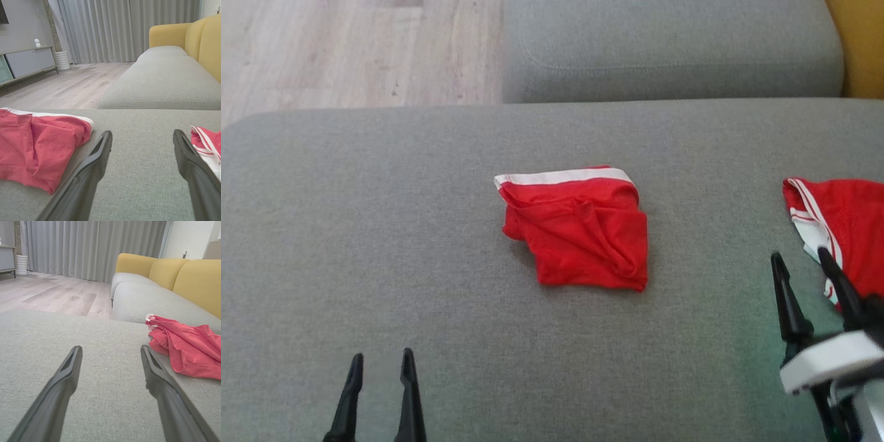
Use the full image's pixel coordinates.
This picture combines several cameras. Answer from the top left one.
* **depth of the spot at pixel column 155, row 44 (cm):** 256.7
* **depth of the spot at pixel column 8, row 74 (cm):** 227.9
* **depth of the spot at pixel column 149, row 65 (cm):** 103.7
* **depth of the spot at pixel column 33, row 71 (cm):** 264.8
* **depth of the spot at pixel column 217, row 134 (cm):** 21.5
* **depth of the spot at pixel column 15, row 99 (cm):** 204.6
